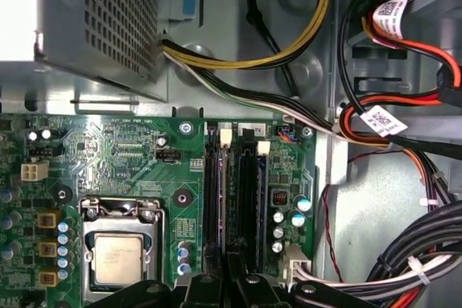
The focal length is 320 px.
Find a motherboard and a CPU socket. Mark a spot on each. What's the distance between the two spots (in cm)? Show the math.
Motherboard: pixel (72, 208), depth: about 19.7 cm
CPU socket: pixel (122, 237), depth: about 19.2 cm
Gap across the image: about 3.6 cm
Depth gap = 19.7 - 19.2 = 0.5 cm
Distance = sqrt(gap across the image^2 + depth gap^2) = sqrt(3.6^2 + 0.5^2) = 3.6 cm
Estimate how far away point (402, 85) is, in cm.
19.4
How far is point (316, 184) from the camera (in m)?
0.202
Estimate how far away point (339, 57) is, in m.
0.137
